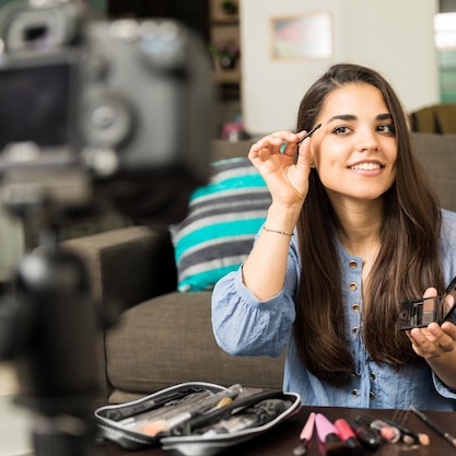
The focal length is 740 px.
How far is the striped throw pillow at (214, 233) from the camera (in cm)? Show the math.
Edges: (256, 169), (177, 289)
Physical span parallel to the image plane ≈ 39.1 cm
Span in pixels = √((256 − 177)² + (289 − 169)²) = 144 px
Depth = focal length × physical span ÷ span in pixels = 740 × 39.1 ÷ 144 = 200.9 cm
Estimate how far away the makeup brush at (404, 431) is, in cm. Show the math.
Edges: (383, 421), (429, 438)
Physical span parallel to the image plane ≈ 5.7 cm
Span in pixels = √((429 − 383)² + (438 − 421)²) = 49 px
Depth = focal length × physical span ÷ span in pixels = 740 × 5.7 ÷ 49 = 86.1 cm
